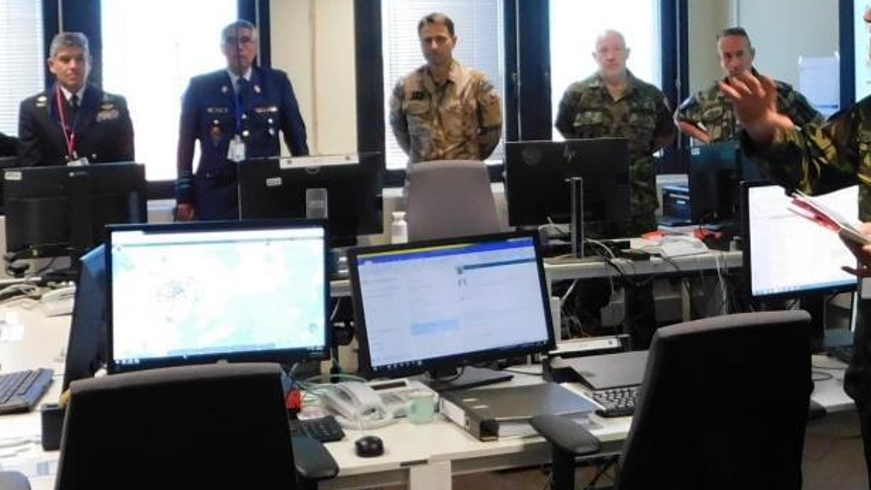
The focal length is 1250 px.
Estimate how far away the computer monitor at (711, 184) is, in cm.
499.6
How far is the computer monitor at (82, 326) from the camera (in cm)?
293.9
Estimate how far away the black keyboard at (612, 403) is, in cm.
291.3
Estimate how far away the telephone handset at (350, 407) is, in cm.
291.4
